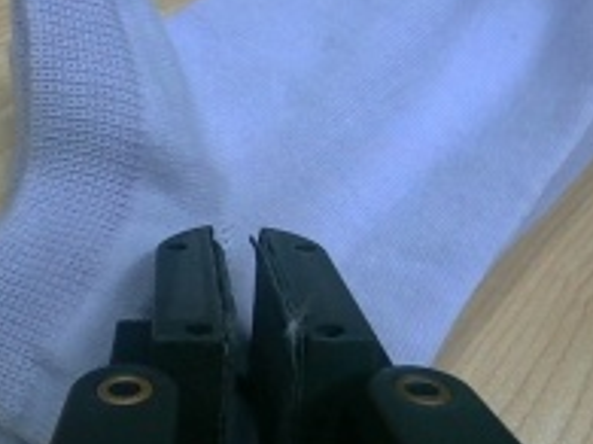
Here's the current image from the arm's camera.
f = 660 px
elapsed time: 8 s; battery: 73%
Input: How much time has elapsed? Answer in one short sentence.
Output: The elapsed time is 8 s.
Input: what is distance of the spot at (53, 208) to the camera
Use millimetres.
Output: 94 mm or so.
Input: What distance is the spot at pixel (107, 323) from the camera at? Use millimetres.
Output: Looks like 91 mm.
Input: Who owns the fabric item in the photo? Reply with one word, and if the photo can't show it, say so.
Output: Unknown
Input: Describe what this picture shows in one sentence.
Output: A black two-fingered gripper is positioned over a pale blue-lavender knit fabric item lying on a light wood-grain surface.
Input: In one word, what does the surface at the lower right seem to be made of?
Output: Wood
